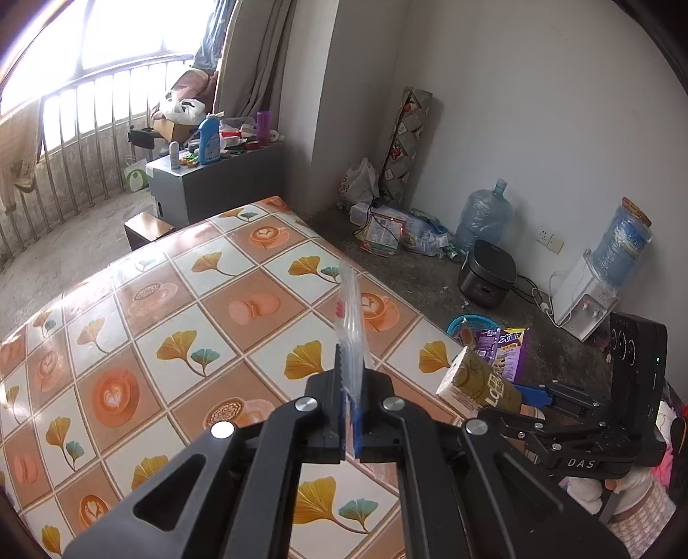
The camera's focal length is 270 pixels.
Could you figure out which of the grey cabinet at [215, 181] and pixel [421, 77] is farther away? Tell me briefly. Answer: I'd go with pixel [421, 77].
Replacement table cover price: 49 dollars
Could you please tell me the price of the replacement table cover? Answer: The replacement table cover costs 49 dollars.
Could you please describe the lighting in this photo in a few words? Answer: Bright window, dimmer room interior
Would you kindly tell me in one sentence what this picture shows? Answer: It shows a room with a table covered in a leaf-and-coffee patterned cloth, black robotic grippers in the foreground, and assorted household items along the wall and by a window.
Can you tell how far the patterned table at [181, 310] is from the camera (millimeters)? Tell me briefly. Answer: Somewhere near 272 millimeters.
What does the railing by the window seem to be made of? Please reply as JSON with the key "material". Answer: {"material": "metal"}
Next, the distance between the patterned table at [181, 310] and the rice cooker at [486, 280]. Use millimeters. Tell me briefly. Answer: ~1073 millimeters
